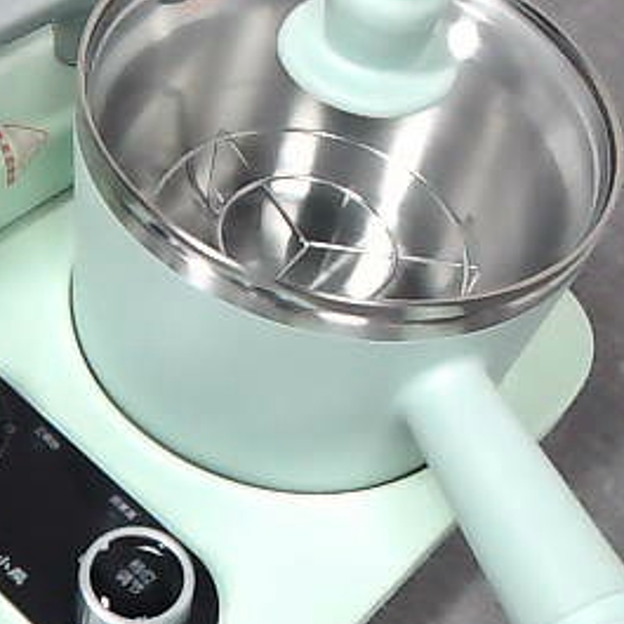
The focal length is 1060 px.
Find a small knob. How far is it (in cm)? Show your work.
Position in the image: (133, 571)
Edges: (81, 592), (191, 592)
Size in pixels = 191 − 81 = 110 px
Actual size ≈ 3.1 cm
Distance from the camera = focal length × actual size / size in pixels = 1060 × 3.1 / 110 = 29.9 cm
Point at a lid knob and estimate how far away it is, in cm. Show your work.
Position in the image: (363, 45)
Edges: (283, 25), (441, 25)
Size in pixels = 441 − 283 = 158 px
Actual size ≈ 4.3 cm
Distance from the camera = focal length × actual size / size in pixels = 1060 × 4.3 / 158 = 28.8 cm
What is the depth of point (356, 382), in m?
0.29
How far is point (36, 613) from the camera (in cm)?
30.7
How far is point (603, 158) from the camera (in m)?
0.31
